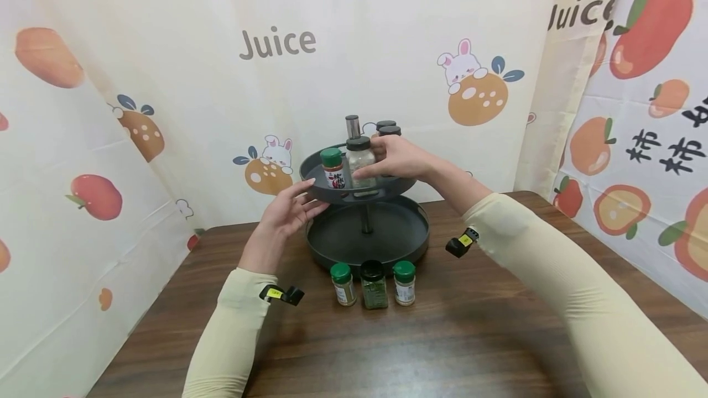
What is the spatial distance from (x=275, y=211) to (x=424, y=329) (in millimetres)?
342

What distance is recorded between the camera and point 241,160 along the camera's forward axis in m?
0.655

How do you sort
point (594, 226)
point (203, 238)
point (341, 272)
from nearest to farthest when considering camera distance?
point (341, 272)
point (594, 226)
point (203, 238)

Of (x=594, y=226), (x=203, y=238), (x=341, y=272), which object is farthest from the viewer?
(x=203, y=238)

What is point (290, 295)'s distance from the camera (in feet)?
1.314

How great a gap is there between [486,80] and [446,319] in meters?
0.568

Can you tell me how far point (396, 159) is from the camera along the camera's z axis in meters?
0.404

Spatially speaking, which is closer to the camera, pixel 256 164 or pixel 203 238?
pixel 256 164

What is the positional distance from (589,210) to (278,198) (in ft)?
2.243

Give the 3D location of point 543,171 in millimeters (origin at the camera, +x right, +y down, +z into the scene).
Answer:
(519, -84, 703)

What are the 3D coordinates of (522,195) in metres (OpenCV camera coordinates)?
(0.488, -0.014, 0.743)

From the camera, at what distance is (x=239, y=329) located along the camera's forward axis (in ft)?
1.170

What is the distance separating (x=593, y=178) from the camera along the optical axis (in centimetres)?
57.0

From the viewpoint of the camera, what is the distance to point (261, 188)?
0.713 m

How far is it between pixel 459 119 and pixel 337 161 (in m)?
0.381

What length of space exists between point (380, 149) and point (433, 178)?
5.07 inches

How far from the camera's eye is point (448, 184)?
0.373 m

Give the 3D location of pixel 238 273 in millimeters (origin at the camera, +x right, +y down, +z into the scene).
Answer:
(-177, 126, 394)

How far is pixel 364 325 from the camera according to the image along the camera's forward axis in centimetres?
46.3

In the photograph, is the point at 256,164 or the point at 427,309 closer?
the point at 427,309

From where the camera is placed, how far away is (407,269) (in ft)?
1.462

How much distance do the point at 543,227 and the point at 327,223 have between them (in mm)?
512

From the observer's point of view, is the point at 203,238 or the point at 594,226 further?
the point at 203,238
